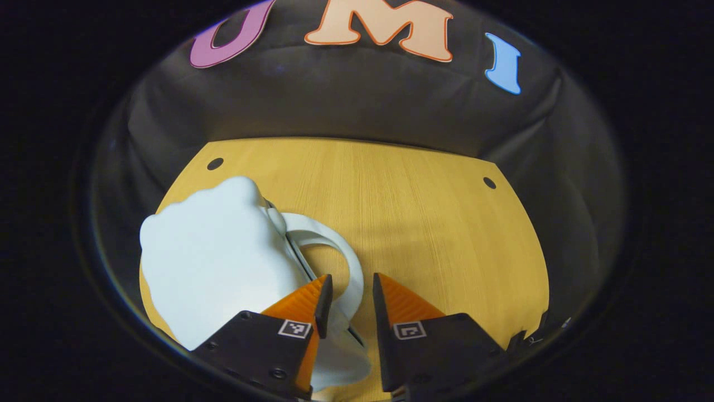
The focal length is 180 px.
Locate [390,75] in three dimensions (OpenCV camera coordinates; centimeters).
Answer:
(8.0, -35.6, 31.6)

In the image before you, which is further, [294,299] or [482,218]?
[482,218]

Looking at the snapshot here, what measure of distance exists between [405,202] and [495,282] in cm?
29.8

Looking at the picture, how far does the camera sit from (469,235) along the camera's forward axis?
34.0 cm

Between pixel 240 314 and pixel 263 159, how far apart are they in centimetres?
45.7

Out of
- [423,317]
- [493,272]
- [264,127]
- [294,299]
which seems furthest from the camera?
[264,127]

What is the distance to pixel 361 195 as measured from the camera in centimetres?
38.0

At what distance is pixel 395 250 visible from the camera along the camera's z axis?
0.304 meters

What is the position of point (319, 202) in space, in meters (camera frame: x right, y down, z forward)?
(-0.077, -0.007, 0.354)

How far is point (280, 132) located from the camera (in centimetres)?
46.7

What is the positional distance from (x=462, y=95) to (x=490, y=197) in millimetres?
352

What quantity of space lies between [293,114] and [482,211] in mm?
597

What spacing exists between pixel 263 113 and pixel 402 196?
1.513 ft

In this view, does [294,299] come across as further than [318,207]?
No

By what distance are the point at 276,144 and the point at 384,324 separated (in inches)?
21.70

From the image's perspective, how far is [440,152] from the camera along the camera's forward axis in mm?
546

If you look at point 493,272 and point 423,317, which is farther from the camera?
point 493,272

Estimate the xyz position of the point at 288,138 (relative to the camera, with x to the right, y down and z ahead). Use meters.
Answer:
(-0.217, -0.236, 0.493)

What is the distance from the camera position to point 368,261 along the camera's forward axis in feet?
0.934

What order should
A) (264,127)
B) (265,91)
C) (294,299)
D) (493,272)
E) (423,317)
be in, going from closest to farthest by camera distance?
(423,317), (294,299), (493,272), (265,91), (264,127)

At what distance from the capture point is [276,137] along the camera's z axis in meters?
0.493

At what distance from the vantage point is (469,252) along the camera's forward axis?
313 mm

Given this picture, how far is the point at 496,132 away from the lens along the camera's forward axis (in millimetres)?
426
